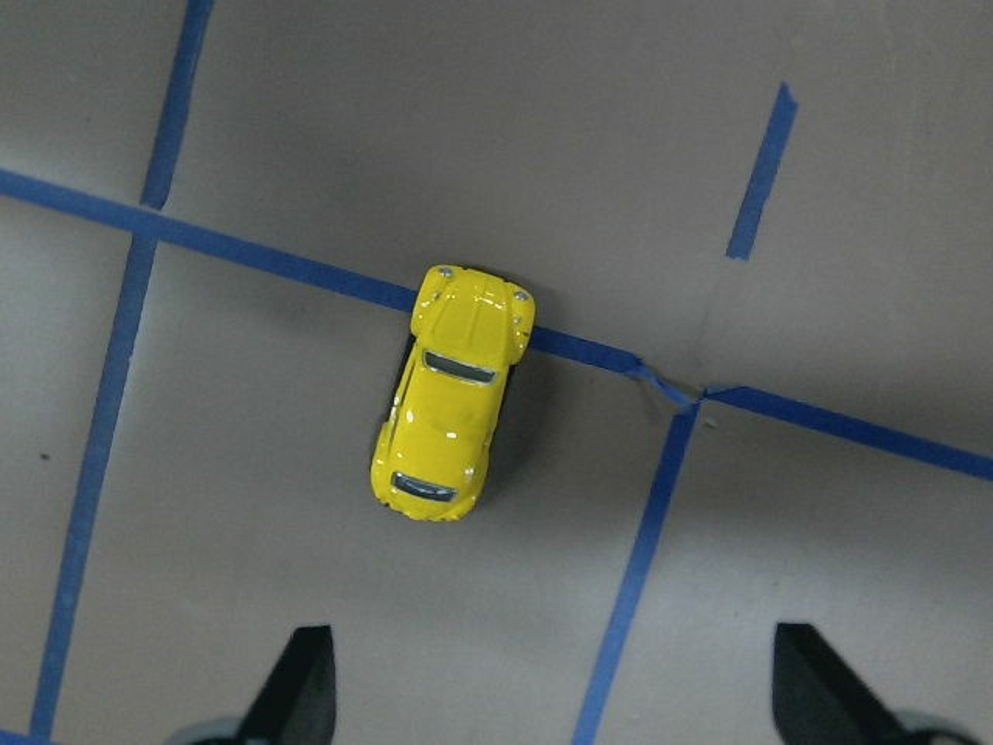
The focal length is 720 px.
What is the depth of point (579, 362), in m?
0.313
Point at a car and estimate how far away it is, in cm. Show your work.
Location: (474, 317)
Endpoints: (410, 518), (486, 273)
Span in the image = √((486 - 410)² + (518 - 273)²) = 257 px
Real span ≈ 10.5 cm
Depth = focal length × real span / span in the image = 720 × 10.5 / 257 = 29.4 cm
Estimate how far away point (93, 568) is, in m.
0.314
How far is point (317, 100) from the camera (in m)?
0.292
